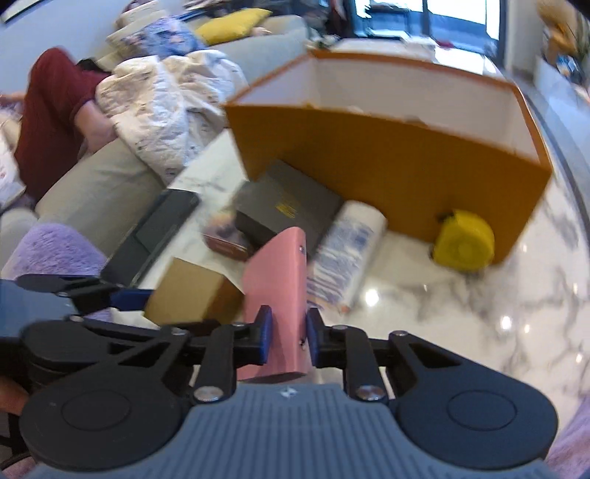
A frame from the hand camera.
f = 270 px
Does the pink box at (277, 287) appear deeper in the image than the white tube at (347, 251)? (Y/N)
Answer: N
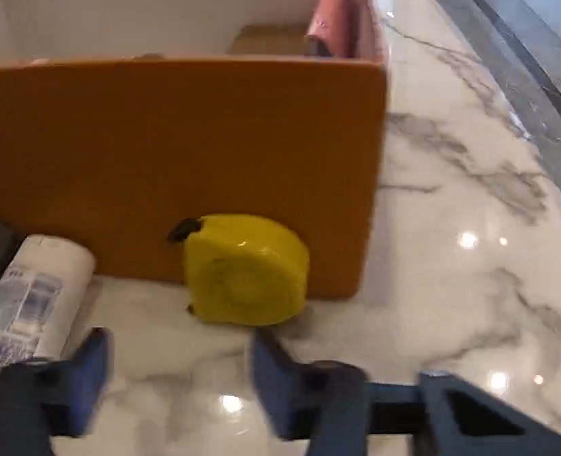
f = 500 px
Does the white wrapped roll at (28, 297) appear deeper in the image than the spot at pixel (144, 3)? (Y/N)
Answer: N
